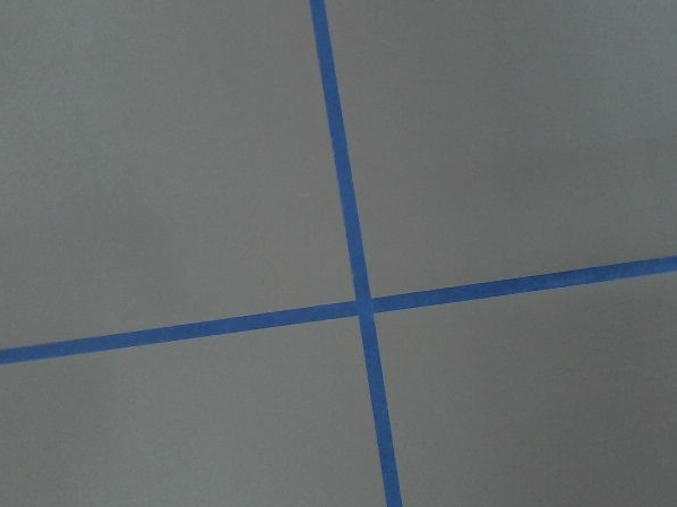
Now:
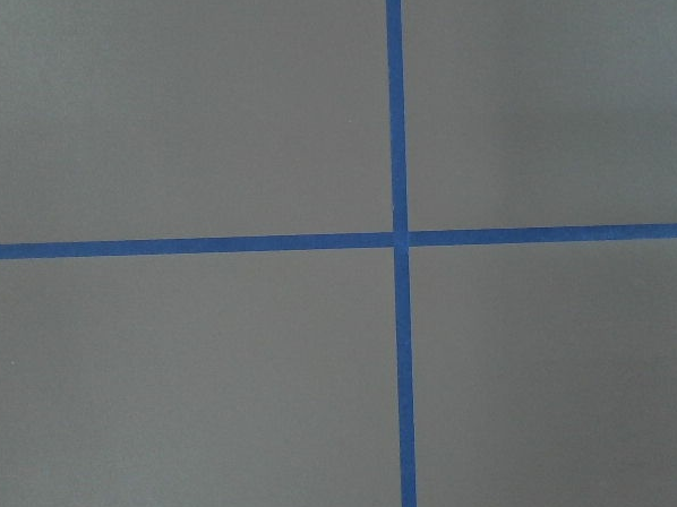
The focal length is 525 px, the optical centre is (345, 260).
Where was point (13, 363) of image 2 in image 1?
out of view
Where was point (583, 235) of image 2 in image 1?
[553, 283]
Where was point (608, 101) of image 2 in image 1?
[562, 141]
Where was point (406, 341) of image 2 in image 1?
[383, 410]
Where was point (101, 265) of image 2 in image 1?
[73, 365]
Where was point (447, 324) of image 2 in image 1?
[422, 389]
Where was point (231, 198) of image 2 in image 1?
[192, 285]
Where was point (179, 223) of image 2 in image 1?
[144, 315]
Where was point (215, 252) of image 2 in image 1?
[182, 341]
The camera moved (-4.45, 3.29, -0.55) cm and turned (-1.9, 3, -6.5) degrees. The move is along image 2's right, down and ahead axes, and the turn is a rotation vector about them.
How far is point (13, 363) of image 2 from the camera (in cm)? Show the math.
Match in image 1: out of view, so can't triangulate
Depth ~ 34.6 cm
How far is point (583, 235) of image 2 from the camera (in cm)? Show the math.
Match in image 1: (553, 283)
Lens distortion: small
With the camera's turn undone = (553, 283) rotated by (1.9, -3, 6.5) degrees = (519, 287)
Parallax in x = 519 - 583 = -64 px
Pixels from centre = 519 - 345 = 174 px
Depth = (focal length * move right - pixels from centre * move ahead) / parallax = (525 * (-4.45) - 174 * (-0.55)) / (-64) = (-2336.25 - (-95.7)) / (-64) = -2240.55 / (-64) = 35.0 cm
